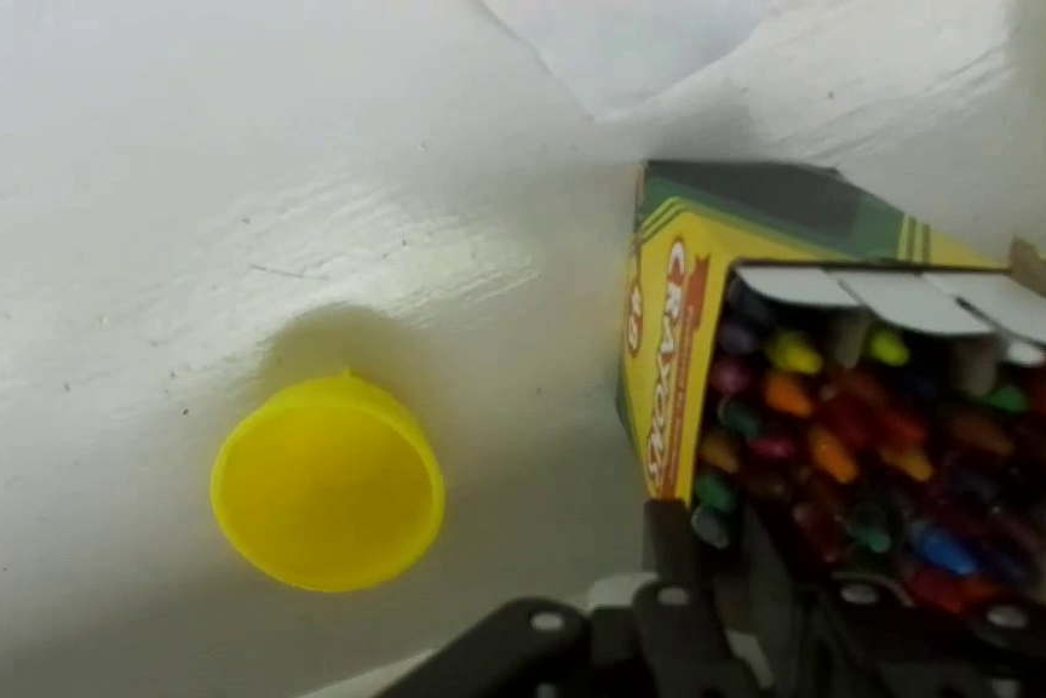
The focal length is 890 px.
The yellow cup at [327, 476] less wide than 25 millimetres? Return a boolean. false
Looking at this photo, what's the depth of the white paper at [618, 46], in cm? 21.4 centimetres
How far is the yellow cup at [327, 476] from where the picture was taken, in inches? 10.3 inches
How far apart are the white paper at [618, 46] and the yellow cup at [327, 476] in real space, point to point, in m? 0.142 metres
